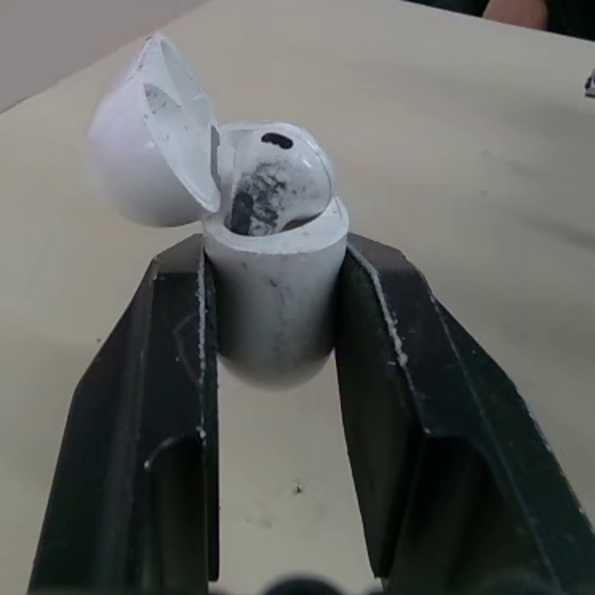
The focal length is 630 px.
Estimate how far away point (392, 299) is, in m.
0.07
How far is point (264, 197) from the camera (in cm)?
8.6
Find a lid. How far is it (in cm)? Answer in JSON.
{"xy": [151, 135], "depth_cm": 7.9}
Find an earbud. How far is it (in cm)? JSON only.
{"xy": [282, 176], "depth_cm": 8.7}
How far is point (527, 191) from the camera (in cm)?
31.7
